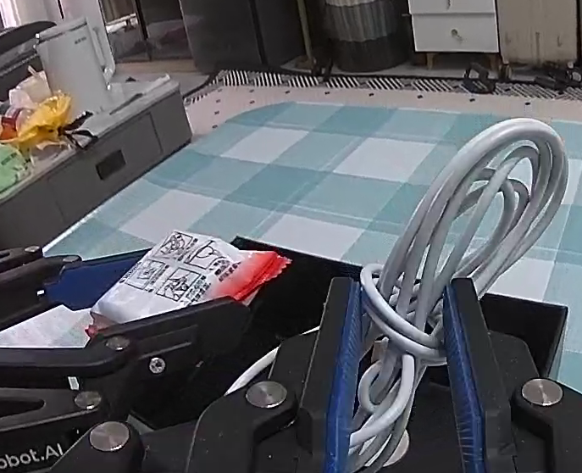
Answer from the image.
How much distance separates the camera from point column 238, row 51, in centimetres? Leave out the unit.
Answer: 237.3
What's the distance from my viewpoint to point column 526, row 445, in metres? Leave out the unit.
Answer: 0.071
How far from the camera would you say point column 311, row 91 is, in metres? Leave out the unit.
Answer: 2.019
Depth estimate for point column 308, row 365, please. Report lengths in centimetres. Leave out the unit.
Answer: 9.6
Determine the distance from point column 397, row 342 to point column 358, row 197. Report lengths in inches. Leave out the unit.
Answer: 12.8
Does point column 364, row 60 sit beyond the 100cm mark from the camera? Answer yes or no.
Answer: Yes.
